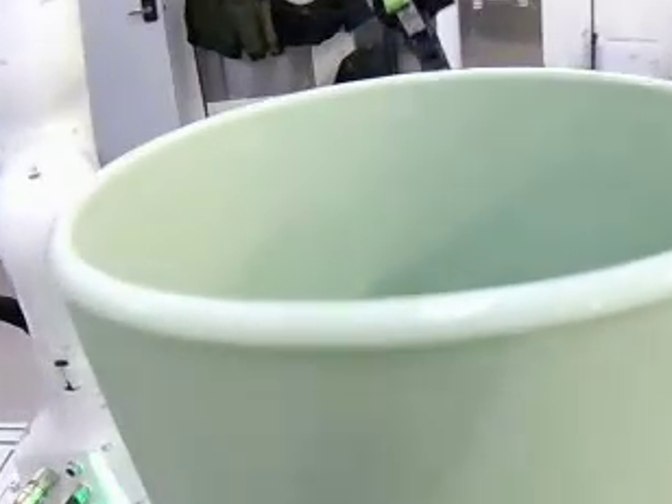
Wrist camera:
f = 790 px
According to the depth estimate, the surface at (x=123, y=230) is 0.10 meters from the camera.
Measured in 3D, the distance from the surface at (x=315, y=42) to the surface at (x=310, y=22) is 0.11 meters.
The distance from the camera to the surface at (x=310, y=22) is 3.68 meters.
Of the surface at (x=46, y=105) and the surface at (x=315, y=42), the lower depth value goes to the surface at (x=46, y=105).
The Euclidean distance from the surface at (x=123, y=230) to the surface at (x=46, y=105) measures 0.60 meters.
